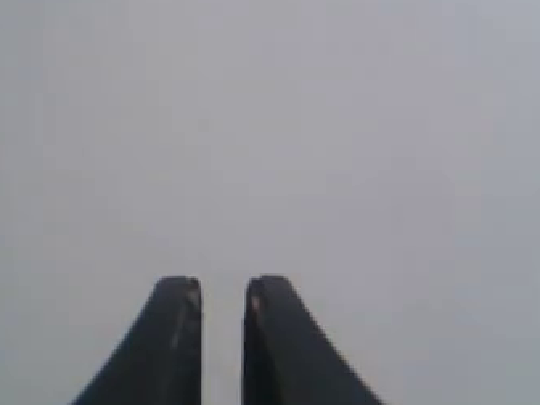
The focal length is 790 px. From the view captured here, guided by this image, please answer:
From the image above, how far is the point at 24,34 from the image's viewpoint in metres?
0.471

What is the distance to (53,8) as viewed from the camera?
0.471 meters

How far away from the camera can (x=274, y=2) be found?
0.481 m

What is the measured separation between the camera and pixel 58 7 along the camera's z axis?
471 millimetres

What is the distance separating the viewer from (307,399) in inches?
3.37

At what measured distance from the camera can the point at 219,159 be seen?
1.595 ft

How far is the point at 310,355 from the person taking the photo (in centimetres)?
9.6

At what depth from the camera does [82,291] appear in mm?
485

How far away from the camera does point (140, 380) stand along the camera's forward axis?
8.8cm
